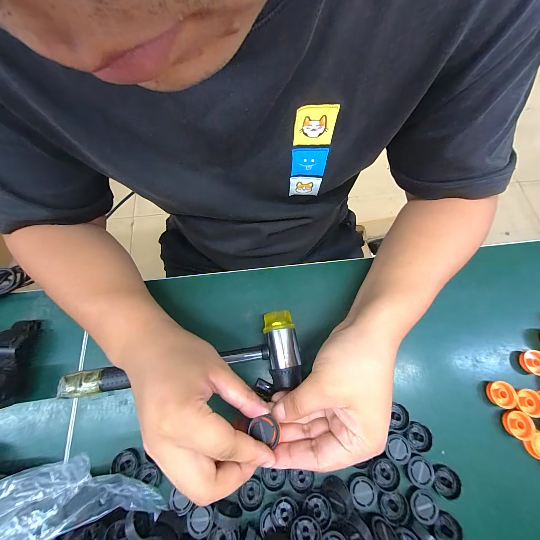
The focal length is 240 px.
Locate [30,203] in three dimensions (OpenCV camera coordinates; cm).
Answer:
(-23.9, -6.6, 24.1)

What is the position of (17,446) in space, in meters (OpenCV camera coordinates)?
(-0.260, 0.181, 0.249)

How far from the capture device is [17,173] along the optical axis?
0.223 m

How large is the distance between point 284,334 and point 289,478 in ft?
0.443

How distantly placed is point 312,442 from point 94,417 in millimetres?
234

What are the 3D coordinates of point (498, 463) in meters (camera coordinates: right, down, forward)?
(0.226, 0.192, 0.239)

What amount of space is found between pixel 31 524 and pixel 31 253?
0.233m

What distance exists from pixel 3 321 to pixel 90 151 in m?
0.236

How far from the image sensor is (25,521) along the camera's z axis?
18.0 centimetres

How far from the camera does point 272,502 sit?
0.740ft

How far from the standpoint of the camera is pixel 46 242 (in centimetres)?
24.8

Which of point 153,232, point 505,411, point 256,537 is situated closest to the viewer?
point 256,537

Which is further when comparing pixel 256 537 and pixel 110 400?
pixel 110 400

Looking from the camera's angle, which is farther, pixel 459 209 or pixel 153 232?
pixel 153 232

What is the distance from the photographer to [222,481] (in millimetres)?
163

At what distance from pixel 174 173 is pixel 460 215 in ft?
0.980

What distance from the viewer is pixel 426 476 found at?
0.231 meters

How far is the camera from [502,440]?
0.247 metres

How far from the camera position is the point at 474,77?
0.558 ft

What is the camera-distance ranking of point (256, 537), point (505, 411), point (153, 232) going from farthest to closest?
point (153, 232) > point (505, 411) > point (256, 537)

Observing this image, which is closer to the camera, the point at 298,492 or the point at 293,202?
the point at 298,492

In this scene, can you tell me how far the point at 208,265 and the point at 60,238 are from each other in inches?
9.01

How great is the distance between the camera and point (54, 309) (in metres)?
0.299
